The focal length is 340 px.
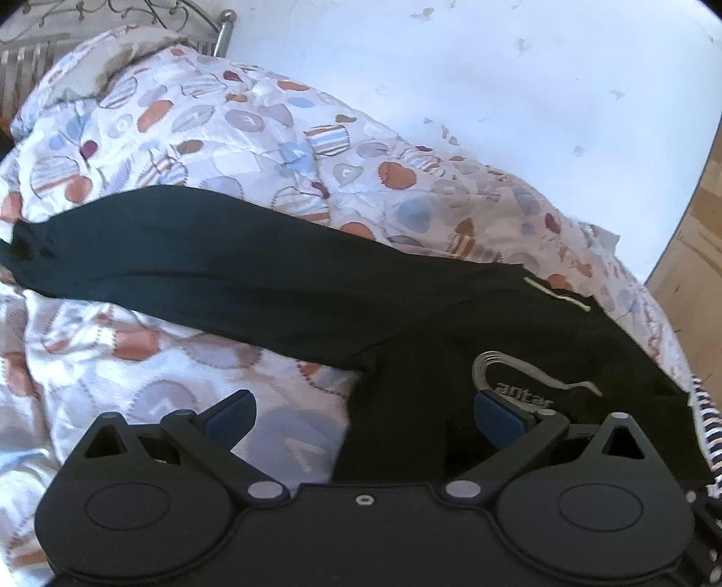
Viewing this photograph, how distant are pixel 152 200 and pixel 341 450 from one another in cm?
32.0

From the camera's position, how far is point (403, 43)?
1.05 m

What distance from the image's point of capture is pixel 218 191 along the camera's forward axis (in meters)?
0.34

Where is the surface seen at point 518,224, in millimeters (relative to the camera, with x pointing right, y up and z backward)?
(259, 146, -516)

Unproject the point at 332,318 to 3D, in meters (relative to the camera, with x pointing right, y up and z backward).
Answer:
(-0.027, -0.006, -0.282)

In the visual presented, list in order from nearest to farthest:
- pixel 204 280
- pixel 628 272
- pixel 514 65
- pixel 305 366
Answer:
pixel 305 366 → pixel 204 280 → pixel 628 272 → pixel 514 65

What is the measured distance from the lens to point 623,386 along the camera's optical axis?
335mm

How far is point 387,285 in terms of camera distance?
34.6cm

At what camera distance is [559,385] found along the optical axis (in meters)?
0.31

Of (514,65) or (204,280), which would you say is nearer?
(204,280)

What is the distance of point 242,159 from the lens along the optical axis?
1.220 ft

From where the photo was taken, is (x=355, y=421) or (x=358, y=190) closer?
(x=355, y=421)

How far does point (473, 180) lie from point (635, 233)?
1182 mm

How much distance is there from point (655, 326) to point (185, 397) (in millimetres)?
759

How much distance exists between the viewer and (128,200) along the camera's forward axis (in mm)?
303

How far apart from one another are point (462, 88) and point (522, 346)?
47.73 inches

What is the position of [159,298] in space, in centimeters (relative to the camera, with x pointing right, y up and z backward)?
(-18.0, 1.0, -25.7)

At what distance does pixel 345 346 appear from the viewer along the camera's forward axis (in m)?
0.26

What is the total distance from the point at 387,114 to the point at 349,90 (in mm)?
202

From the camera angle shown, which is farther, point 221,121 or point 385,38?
point 385,38

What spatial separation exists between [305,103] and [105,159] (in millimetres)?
358

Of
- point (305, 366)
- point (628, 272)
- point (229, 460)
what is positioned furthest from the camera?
point (628, 272)

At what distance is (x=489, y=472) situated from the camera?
0.213ft
